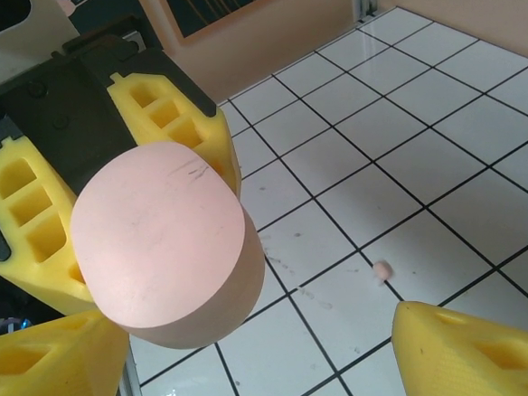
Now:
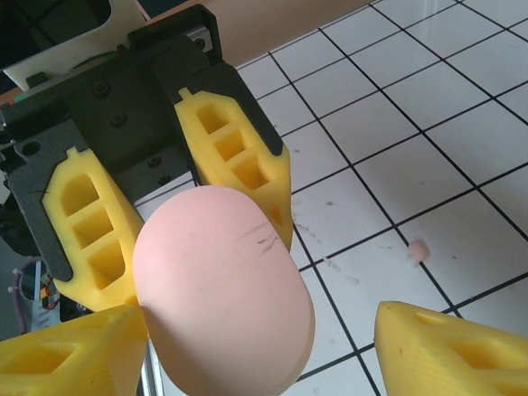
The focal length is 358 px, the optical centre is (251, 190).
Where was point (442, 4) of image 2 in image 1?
[378, 49]
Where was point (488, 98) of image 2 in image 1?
[425, 127]
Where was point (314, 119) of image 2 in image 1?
[275, 158]
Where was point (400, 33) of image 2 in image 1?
[345, 75]
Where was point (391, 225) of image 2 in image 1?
[355, 249]
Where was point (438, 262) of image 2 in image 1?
[401, 279]
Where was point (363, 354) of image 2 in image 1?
[343, 375]
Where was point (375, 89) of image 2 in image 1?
[328, 126]
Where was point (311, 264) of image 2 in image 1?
[286, 294]
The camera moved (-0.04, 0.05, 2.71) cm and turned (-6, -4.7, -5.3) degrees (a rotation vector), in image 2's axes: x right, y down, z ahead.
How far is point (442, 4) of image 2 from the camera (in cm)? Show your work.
Match in image 1: (378, 49)
Lens distortion: small
Corrected for the turn = (378, 49) rotated by (6, 4.7, 5.3) degrees = (435, 13)
Shift in y = 13 − 4 = 9 px, too small to triangulate
Estimated depth ≈ 58.1 cm
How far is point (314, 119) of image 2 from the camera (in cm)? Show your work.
Match in image 1: (275, 158)
Lens distortion: small
Corrected for the turn = (275, 158) rotated by (6, 4.7, 5.3) degrees = (310, 123)
Shift in x = 310 − 314 = -4 px, too small to triangulate
Estimated depth ≈ 52.2 cm
